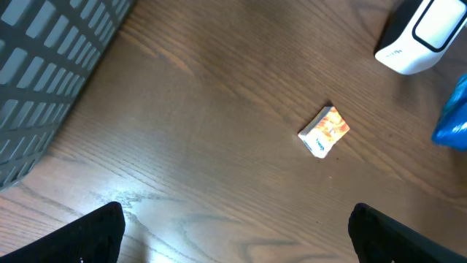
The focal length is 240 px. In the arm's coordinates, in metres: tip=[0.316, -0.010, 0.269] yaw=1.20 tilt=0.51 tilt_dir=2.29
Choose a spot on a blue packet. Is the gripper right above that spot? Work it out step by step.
Blue packet: at (449, 134)
Where the gripper would land: (188, 152)
Error right in the image ≈ 0.340 m
Error up in the image ≈ 0.033 m
Image right, in the arm's axes = (cos(yaw), sin(yaw)) = (cos(1.20), sin(1.20)) = (0.362, 0.932)
Image up, in the arm's axes = (-sin(yaw), cos(yaw)) = (-0.932, 0.362)
Move = error right * image right + error up * image up = 0.340 * (0.362, 0.932) + 0.033 * (-0.932, 0.362) = (0.092, 0.329) m
Goal = tip + move = (0.316, -0.010) + (0.092, 0.329) = (0.408, 0.319) m
Length of the move = sqrt(0.092^2 + 0.329^2) = 0.342 m
Lined up (within 0.02 m)? 0.342 >= 0.02, so no
